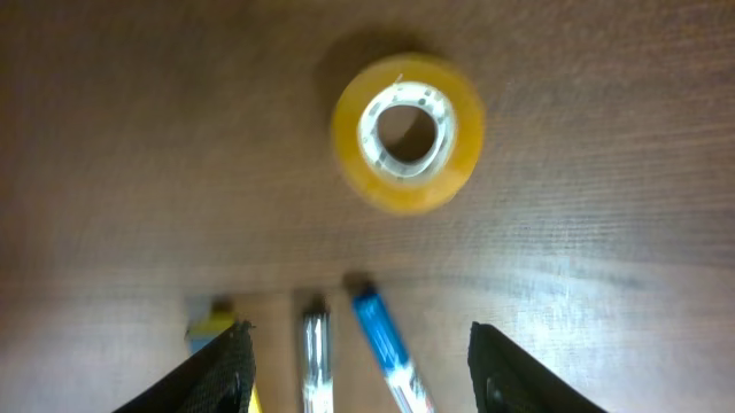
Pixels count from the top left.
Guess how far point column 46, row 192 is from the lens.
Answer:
The image puts point column 46, row 192 at a depth of 17.3 centimetres.
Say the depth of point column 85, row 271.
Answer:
Along the camera's viewing axis, point column 85, row 271 is 18.4 centimetres out.
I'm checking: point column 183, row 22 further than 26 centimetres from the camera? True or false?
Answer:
false
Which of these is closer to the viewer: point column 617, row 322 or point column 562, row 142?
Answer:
The nearer to the camera, of point column 617, row 322 and point column 562, row 142, is point column 562, row 142.
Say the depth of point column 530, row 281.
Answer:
From the lens, point column 530, row 281 is about 17.3 centimetres away.
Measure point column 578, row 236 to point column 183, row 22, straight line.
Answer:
As the crow flies, point column 578, row 236 to point column 183, row 22 is 19.0 centimetres.
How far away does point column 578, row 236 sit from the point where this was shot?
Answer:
Seen from the camera, point column 578, row 236 lies at a depth of 16.5 centimetres.
